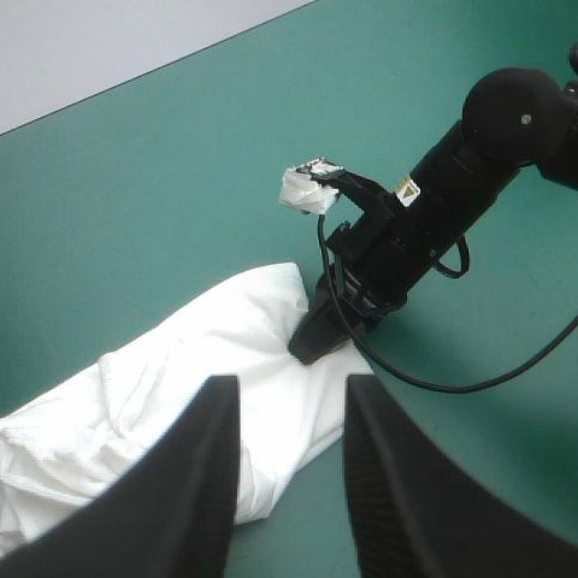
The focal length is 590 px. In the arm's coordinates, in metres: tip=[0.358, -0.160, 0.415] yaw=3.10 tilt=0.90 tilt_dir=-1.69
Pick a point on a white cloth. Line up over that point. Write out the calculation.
White cloth: at (40, 460)
Going straight down, the gripper lands at: (254, 553)
Offset right in the image ≈ -0.144 m
Offset up in the image ≈ 0.057 m
Image right, in the arm's axes = (cos(yaw), sin(yaw)) = (cos(3.10), sin(3.10)) = (-0.999, 0.042)
Image up, in the arm's axes = (-sin(yaw), cos(yaw)) = (-0.042, -0.999)
Move = offset right × image right + offset up × image up = -0.144 × (-0.999, 0.042) + 0.057 × (-0.042, -0.999) = (0.141, -0.063) m
Goal = tip + move = (0.358, -0.160) + (0.141, -0.063) = (0.499, -0.223) m
Distance to move = √(0.141² + (-0.063)²) = 0.154 m
Lined up already (within 0.02 m)? 0.154 ≥ 0.02, so no
